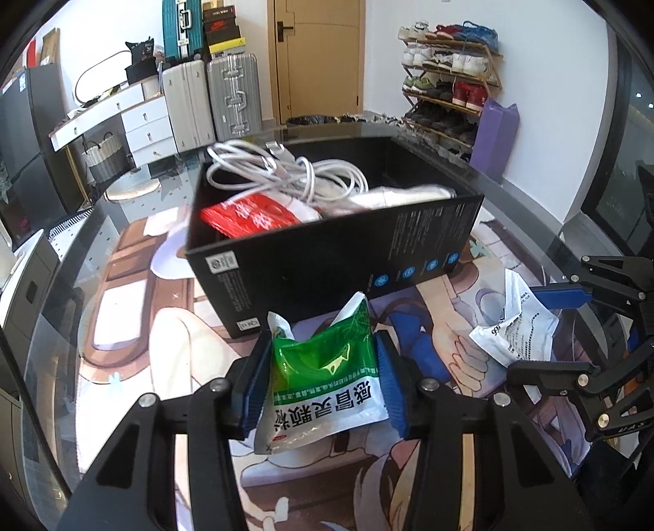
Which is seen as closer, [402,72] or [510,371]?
[510,371]

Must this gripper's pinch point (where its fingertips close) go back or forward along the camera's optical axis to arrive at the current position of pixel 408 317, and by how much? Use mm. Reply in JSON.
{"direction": "forward", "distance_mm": 26}

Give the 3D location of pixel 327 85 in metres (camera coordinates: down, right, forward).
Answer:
(-1.717, 0.012, 1.862)

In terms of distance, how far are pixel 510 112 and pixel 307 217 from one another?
54.68 inches

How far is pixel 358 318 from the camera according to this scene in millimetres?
112

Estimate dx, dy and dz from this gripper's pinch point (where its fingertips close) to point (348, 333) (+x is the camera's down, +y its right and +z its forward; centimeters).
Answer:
(-0.8, 1.0, -2.4)

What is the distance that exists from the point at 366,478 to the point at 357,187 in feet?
0.71

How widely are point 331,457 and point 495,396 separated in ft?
0.27

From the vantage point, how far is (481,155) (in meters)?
1.05

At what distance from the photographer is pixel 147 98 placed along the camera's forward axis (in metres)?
1.02

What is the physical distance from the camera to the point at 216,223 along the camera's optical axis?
12.3cm

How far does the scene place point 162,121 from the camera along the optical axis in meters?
1.18

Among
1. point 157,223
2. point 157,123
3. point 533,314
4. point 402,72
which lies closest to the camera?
point 533,314

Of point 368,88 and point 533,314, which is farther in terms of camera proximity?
point 368,88

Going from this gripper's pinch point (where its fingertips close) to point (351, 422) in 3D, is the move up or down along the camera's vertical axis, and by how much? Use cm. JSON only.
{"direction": "down", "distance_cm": 3.3}

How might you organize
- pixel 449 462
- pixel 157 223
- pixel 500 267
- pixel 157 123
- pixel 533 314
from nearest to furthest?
pixel 449 462
pixel 533 314
pixel 500 267
pixel 157 223
pixel 157 123

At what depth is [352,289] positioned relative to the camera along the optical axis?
14.9 centimetres

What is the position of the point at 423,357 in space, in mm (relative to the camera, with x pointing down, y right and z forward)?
(51, 59, 137)

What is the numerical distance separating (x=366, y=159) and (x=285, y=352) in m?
0.19

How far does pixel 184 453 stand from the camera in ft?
0.30

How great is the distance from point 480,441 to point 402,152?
21.2 centimetres

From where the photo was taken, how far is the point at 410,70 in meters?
1.24

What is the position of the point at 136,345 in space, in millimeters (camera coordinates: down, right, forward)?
(52, -134, 136)

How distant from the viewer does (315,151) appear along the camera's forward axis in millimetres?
194

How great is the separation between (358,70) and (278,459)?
8.790 feet

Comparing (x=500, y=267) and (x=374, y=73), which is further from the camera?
(x=374, y=73)

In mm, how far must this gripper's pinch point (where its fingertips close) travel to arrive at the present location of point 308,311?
24
